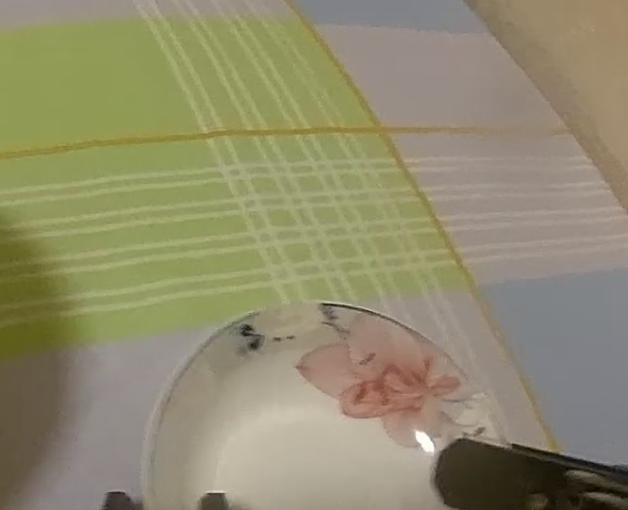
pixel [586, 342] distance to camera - 26.4 cm
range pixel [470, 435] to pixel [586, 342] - 9.4 cm
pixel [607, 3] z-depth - 32.2 cm
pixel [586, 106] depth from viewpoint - 34.9 cm
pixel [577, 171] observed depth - 32.9 cm
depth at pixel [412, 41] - 34.4 cm
